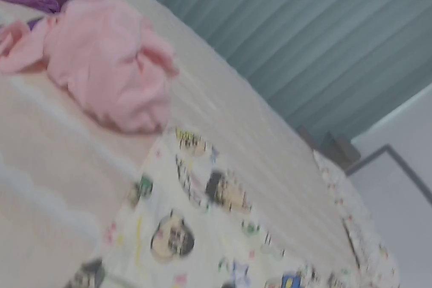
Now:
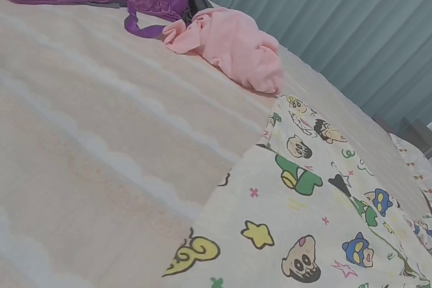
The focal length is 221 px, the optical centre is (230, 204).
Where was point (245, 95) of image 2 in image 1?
[98, 144]
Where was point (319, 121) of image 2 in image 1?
[215, 176]
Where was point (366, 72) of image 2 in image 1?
[296, 83]
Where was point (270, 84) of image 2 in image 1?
[145, 119]
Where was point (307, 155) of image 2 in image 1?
[186, 249]
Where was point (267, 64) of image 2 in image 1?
[141, 89]
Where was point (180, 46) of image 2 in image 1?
[14, 60]
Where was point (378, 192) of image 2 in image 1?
[286, 279]
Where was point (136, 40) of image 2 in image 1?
out of view
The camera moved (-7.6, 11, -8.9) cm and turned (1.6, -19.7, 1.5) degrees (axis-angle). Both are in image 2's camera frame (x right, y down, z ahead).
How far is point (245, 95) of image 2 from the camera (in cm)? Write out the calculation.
Match in image 1: (98, 144)
Lens distortion: too large to triangulate
Depth by eye ~ 29.8 cm
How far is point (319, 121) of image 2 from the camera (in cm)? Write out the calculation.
Match in image 1: (215, 176)
Lens distortion: too large to triangulate
Depth by eye ~ 33.9 cm
